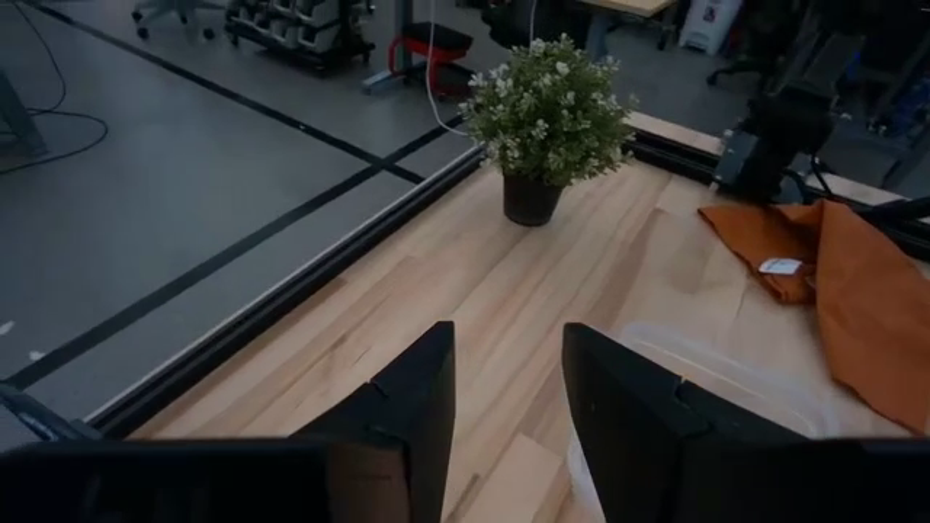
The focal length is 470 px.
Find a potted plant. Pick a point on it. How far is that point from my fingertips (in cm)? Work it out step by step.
Where the fingertips would meet: pixel (512, 348), depth ≈ 11.0 cm
Potted plant: pixel (544, 114), depth ≈ 48.6 cm
Forward = object depth - fingertip depth = 48.6 - 11.0 = 37.6 cm
Right of the fingertips ≈ 6.8 cm
Down from the fingertips ≈ -17.6 cm
Straight-line distance = sqrt(forward^2 + right^2 + down^2) = sqrt(37.6^2 + 6.8^2 + (-17.6)^2) = 42.1 cm
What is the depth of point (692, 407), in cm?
6.6
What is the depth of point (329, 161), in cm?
233.8
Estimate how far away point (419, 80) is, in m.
3.159
